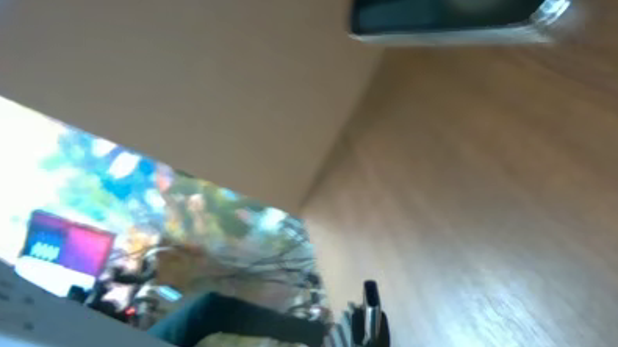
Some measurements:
In the actual world, the surface at 607,133 is how far from the surface at 21,327? (Unit: mm) Just the number.
Answer:
401
Compute the depth of the surface at 326,161 in camera coordinates. (Unit: mm) Just the number.
Answer:
885
What distance is there between the surface at 326,161 and the surface at 13,235? (Unit: mm) Just the number.
Answer:
2000
how far apart the surface at 216,272 and the surface at 396,149
(Unit: mm) Just the number.
Answer:
1875
Determine whether the surface at 396,149 is positioned at a distance of less than 1000mm from the camera. True or false?
Answer:
True.
In this picture, how far from the camera is the surface at 182,96? (Unit: mm) Just the number.
Answer:
800
Need depth of the surface at 21,327 from the camera. (Unit: mm) Just the number.
Answer:
285
